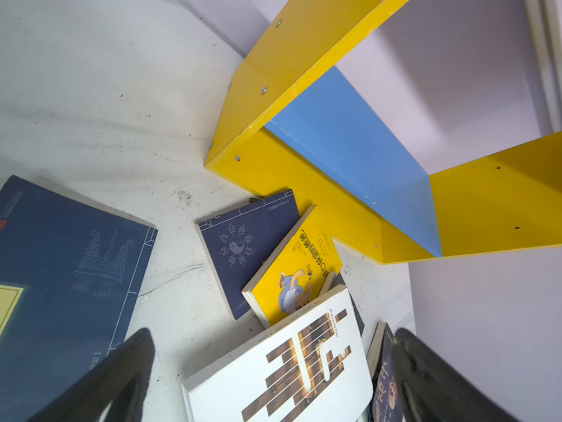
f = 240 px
Which way along the image's horizontal axis does the navy book at (46, 277) need to go to meet the yellow book at (287, 283)? Reply with left or right.
Answer: Right
In the wrist camera image, does the large white book at (296, 374) need to be moved right or left to be at the navy book at (46, 277)?
Answer: Left
Relative to where the navy book at (46, 277) is, is the large white book at (296, 374) farther from the lens or closer to it?
Answer: Farther
which direction in depth does the yellow book at (287, 283) travel to get to the navy book at (46, 277): farther from the camera or closer to it?
Answer: Closer
